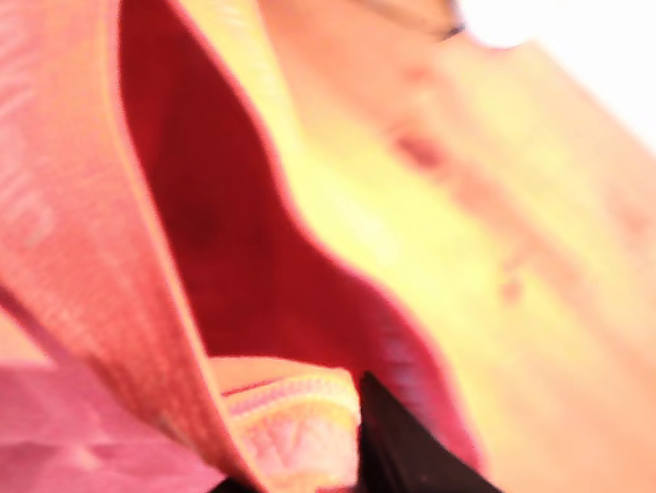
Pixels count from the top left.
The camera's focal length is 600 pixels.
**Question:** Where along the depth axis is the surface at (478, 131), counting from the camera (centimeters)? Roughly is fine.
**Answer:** about 45cm

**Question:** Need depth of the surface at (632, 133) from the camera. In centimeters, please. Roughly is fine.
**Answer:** about 54cm

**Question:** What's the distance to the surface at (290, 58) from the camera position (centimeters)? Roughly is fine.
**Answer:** about 40cm

